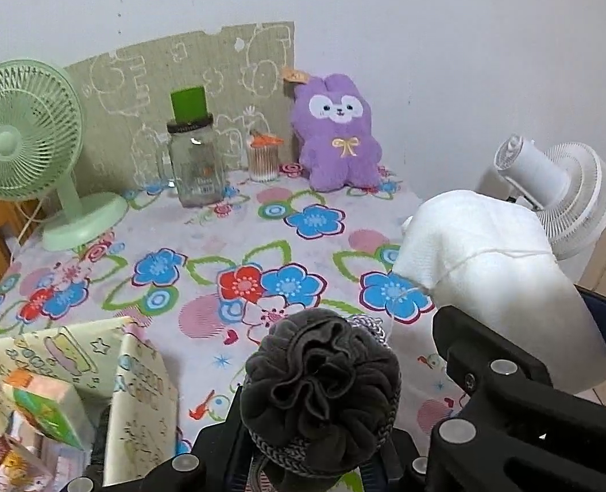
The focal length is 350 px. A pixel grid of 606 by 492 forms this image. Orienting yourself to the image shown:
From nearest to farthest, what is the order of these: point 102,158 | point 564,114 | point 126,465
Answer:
point 126,465, point 102,158, point 564,114

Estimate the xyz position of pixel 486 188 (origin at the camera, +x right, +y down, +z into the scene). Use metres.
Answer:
(0.454, -0.160, 0.795)

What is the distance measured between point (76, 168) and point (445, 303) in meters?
0.707

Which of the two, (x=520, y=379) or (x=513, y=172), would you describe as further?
(x=513, y=172)

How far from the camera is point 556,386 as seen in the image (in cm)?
9.0

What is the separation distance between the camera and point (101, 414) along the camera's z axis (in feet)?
0.690

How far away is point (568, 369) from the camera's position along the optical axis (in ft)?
0.299

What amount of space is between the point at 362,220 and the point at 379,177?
131mm

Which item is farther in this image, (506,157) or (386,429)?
(506,157)

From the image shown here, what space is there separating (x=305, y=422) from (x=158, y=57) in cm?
64.0

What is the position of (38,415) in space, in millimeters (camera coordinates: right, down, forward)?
(-188, 109, 175)

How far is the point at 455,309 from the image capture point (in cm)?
10.8

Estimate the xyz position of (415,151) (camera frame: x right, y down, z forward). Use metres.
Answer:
(0.236, -0.208, 0.715)

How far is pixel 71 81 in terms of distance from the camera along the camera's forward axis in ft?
1.146

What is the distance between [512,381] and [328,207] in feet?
1.514

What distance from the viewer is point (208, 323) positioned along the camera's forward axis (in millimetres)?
334

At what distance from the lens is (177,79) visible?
0.553 metres

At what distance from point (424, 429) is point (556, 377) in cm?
17.1

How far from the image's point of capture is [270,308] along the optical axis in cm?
34.9

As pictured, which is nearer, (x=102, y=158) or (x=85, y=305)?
(x=85, y=305)

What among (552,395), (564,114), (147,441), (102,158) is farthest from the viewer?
(564,114)

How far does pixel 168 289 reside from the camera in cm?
38.0

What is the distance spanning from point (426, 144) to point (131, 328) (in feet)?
2.250
